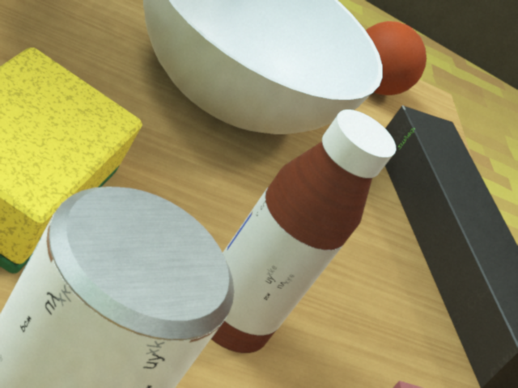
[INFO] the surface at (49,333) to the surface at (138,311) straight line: 0.032 meters.
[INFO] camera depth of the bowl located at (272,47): 0.714 meters.
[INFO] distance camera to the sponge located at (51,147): 0.480 meters.
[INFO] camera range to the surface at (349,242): 0.617 meters.
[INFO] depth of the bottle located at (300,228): 0.449 meters.
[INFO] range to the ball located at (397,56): 0.745 meters.
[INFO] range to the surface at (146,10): 0.609 meters.
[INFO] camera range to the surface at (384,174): 0.699 meters.
